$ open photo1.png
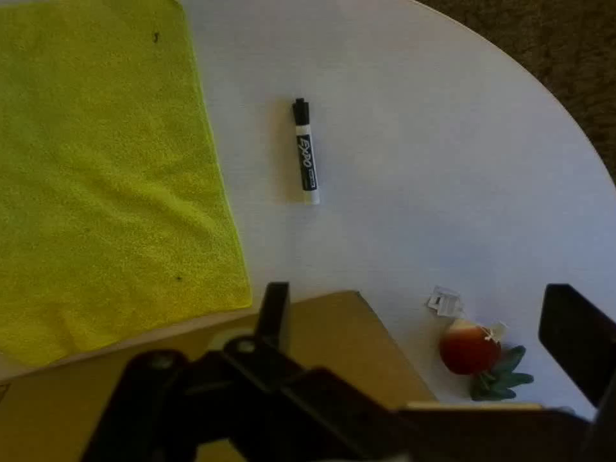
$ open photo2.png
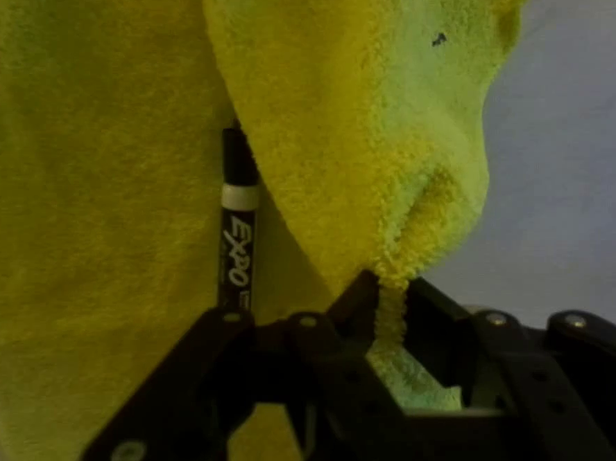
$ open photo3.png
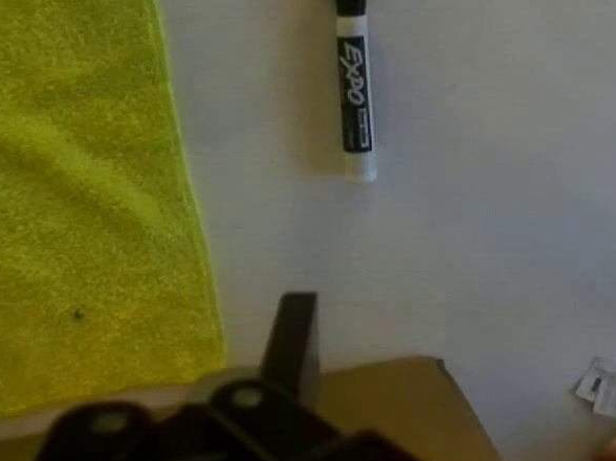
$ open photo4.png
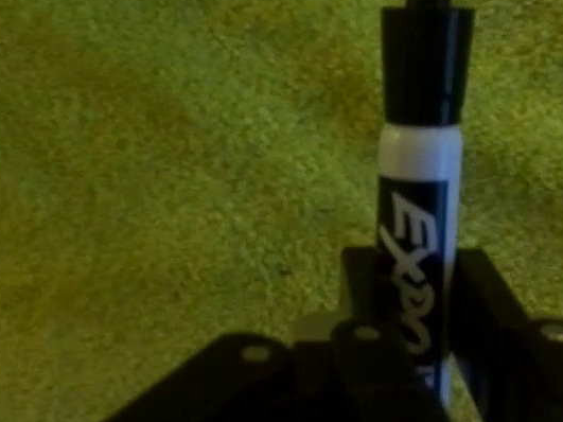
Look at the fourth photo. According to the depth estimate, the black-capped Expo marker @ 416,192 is 15.2 cm from the camera.
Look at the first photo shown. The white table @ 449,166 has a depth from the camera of 59.4 cm.
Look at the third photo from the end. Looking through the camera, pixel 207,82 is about 22.2 cm away.
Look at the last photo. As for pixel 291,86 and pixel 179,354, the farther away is pixel 179,354.
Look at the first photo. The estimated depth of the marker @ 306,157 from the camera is 54.6 cm.
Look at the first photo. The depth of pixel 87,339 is 57.3 cm.
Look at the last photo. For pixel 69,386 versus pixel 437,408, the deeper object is pixel 69,386.
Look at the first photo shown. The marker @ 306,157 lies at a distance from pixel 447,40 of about 21.2 cm.
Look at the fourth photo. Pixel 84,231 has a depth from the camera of 24.2 cm.
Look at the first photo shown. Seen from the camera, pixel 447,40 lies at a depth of 53.9 cm.
